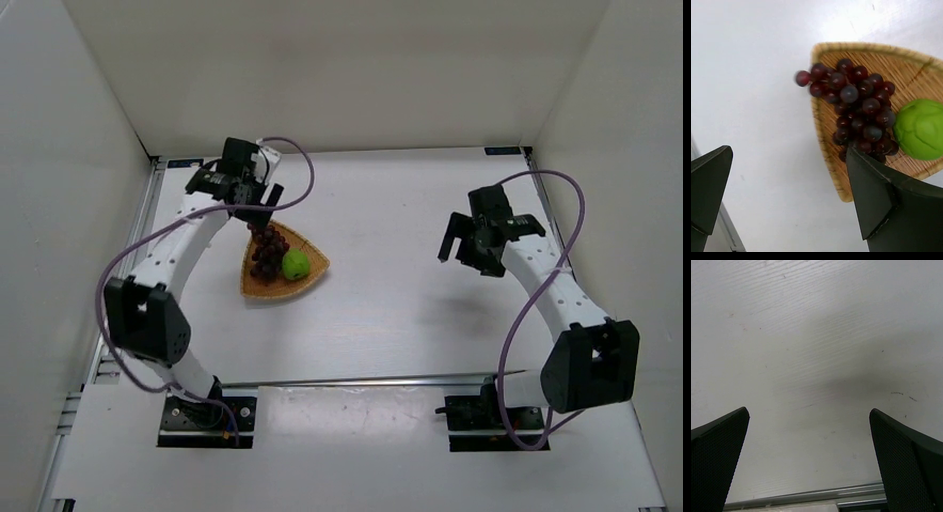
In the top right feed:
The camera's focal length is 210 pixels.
> Fingers closer to the round green fruit seen at <928, 129> or the tan wicker fruit bowl seen at <925, 66>?
round green fruit
